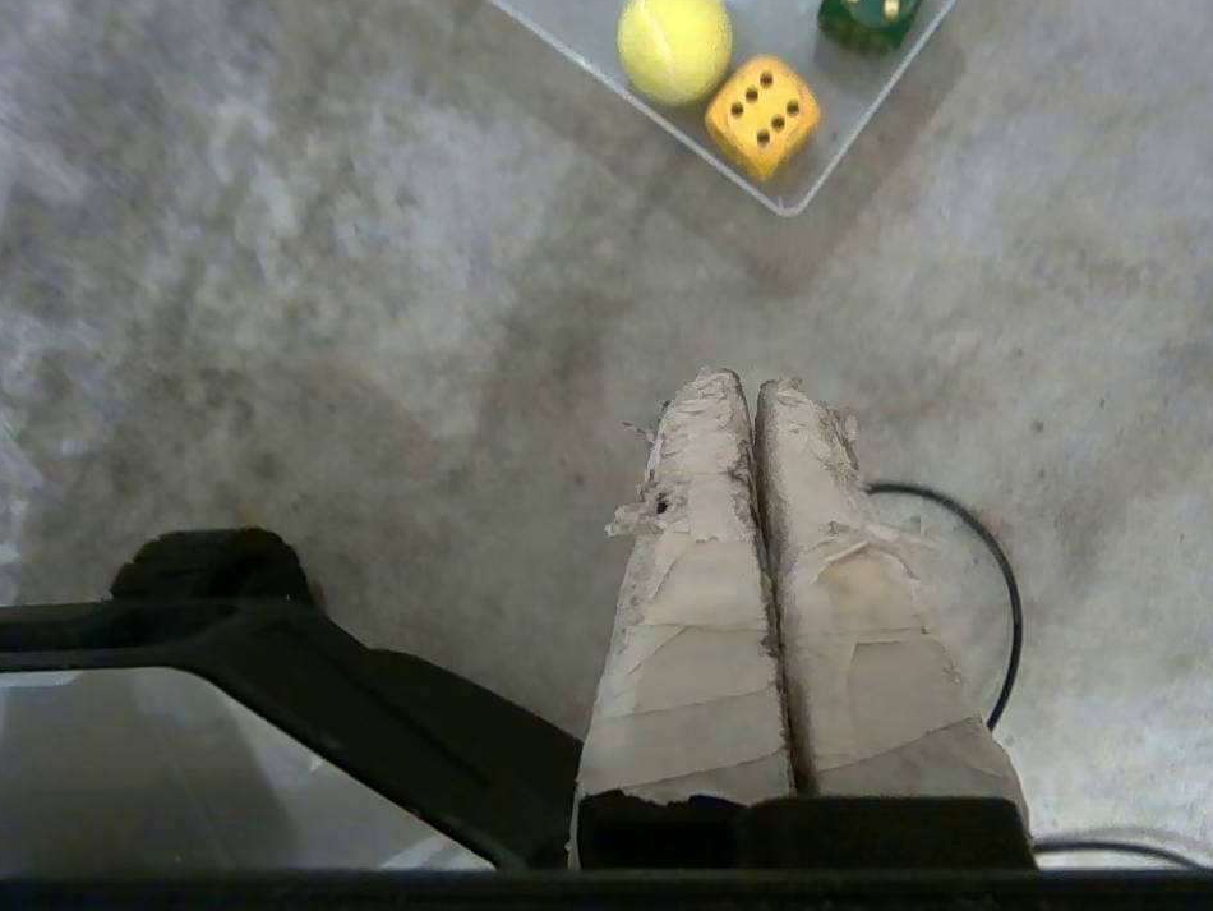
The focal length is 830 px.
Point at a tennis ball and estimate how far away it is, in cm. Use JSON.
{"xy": [678, 76], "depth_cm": 44.7}
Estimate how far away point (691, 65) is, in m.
0.445
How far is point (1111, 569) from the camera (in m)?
0.534
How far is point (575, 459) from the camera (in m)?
0.543
